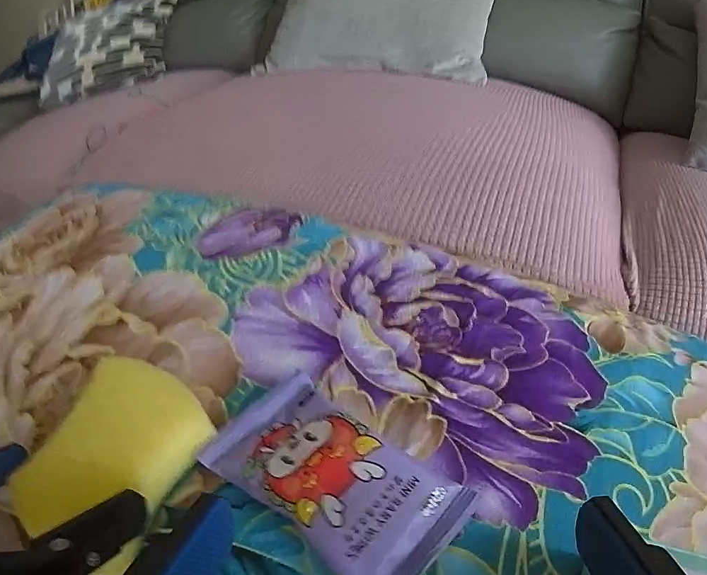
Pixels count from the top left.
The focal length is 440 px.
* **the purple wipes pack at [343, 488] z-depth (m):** 0.147
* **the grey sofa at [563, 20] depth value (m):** 0.607
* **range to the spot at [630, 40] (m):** 0.582
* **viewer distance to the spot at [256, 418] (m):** 0.179
